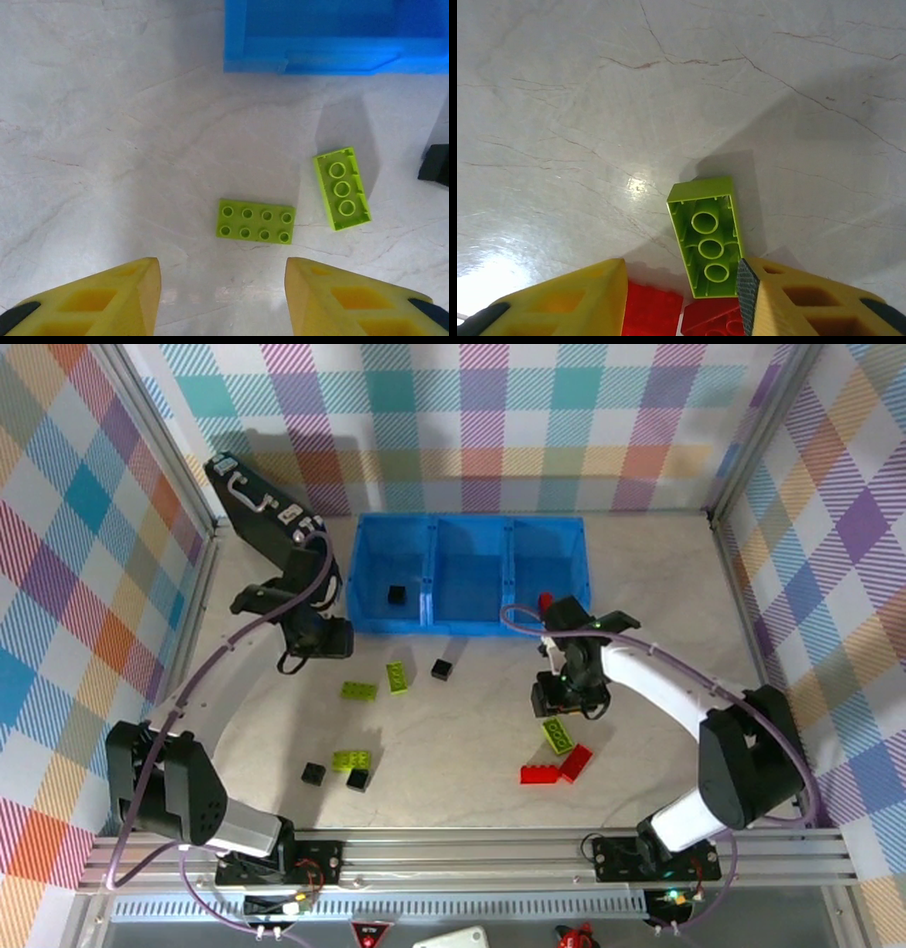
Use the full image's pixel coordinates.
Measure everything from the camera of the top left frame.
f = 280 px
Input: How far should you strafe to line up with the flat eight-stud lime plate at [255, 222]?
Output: 2.8 centimeters right
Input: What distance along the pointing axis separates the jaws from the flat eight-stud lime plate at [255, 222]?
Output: 11.5 centimeters
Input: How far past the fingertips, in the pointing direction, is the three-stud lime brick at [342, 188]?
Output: 12.5 centimeters
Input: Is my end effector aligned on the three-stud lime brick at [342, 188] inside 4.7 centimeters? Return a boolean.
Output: False
